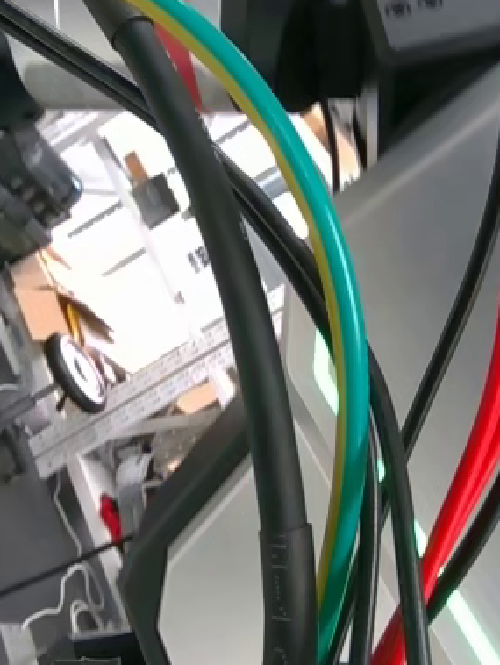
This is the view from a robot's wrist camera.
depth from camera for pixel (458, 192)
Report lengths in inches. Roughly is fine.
approximately 8in
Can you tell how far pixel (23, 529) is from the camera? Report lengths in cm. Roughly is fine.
approximately 224cm
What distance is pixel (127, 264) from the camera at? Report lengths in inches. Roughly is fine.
approximately 125in
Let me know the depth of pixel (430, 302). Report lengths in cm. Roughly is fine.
approximately 20cm
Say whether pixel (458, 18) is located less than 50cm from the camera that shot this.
yes
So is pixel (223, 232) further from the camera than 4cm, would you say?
yes
